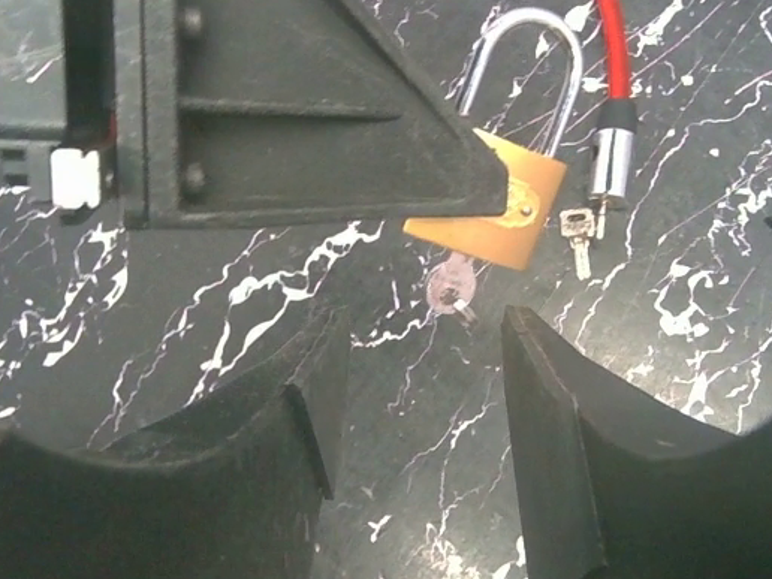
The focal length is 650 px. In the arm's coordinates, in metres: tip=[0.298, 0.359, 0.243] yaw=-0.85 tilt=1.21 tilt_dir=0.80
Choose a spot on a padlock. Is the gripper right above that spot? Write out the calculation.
Padlock: pixel (497, 238)
Where the gripper would land: (505, 400)
Error right in the image ≈ 0.015 m
Error up in the image ≈ 0.024 m
Image right, in the arm's axes = (cos(yaw), sin(yaw)) = (cos(-0.85), sin(-0.85)) = (0.660, -0.751)
Image up, in the arm's axes = (-sin(yaw), cos(yaw)) = (0.751, 0.660)
Move = error right × image right + error up × image up = 0.015 × (0.660, -0.751) + 0.024 × (0.751, 0.660) = (0.028, 0.005) m
Goal = tip + move = (0.298, 0.359) + (0.028, 0.005) = (0.326, 0.364) m
Distance to move = √(0.028² + 0.005²) = 0.028 m
Lined up (within 0.02 m)? 0.028 ≥ 0.02, so no
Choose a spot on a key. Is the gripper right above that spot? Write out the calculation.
Key: pixel (576, 219)
Where the gripper would land: (505, 400)
Error right in the image ≈ 0.046 m
Error up in the image ≈ 0.101 m
Image right, in the arm's axes = (cos(yaw), sin(yaw)) = (cos(-0.85), sin(-0.85)) = (0.660, -0.751)
Image up, in the arm's axes = (-sin(yaw), cos(yaw)) = (0.751, 0.660)
Move = error right × image right + error up × image up = 0.046 × (0.660, -0.751) + 0.101 × (0.751, 0.660) = (0.106, 0.032) m
Goal = tip + move = (0.298, 0.359) + (0.106, 0.032) = (0.404, 0.391) m
Distance to move = √(0.106² + 0.032²) = 0.111 m
Lined up (within 0.02 m)? 0.111 ≥ 0.02, so no
